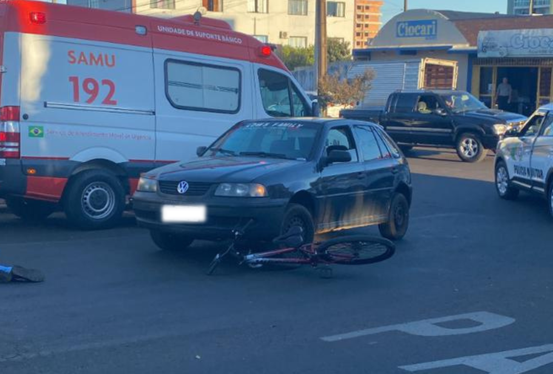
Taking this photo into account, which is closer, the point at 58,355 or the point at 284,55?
the point at 58,355

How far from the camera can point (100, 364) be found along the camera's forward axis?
5.34 meters

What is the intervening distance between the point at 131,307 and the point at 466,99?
17.9 meters

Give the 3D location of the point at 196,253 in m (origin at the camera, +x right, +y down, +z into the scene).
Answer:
(-0.88, 0.74, 9.33)

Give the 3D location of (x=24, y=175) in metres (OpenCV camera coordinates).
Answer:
(-3.01, -0.13, 10.07)

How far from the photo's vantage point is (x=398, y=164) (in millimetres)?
10844

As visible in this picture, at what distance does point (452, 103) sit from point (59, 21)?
14348 millimetres

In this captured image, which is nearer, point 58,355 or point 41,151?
point 58,355

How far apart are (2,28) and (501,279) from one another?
6.38m

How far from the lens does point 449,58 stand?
36344 mm

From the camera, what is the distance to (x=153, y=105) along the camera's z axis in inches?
445

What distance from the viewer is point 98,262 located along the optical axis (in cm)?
870

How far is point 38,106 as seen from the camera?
10.1 m

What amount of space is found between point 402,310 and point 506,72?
96.8ft

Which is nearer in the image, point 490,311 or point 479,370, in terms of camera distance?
point 479,370

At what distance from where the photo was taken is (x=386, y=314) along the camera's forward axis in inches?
272

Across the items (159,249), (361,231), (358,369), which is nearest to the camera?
(358,369)

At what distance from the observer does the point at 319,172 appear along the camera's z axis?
30.1 ft

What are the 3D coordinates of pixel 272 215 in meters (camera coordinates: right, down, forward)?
(-0.04, 0.28, 8.28)

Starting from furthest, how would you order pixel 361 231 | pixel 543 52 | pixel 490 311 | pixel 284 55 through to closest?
pixel 284 55 → pixel 543 52 → pixel 361 231 → pixel 490 311

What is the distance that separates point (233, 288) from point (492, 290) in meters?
2.46

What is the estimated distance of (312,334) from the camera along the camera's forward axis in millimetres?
6223

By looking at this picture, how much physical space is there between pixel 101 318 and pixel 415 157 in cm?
1868
